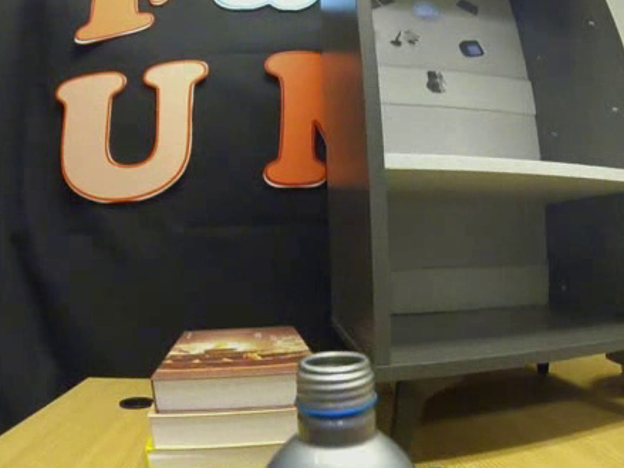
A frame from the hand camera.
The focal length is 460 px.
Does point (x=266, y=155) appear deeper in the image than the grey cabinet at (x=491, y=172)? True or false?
True
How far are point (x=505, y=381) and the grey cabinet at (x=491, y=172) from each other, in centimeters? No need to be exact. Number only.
42
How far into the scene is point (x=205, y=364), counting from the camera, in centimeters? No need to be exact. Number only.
43
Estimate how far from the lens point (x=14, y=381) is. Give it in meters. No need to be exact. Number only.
0.72
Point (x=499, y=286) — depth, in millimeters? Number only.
650
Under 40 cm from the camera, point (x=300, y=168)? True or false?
False
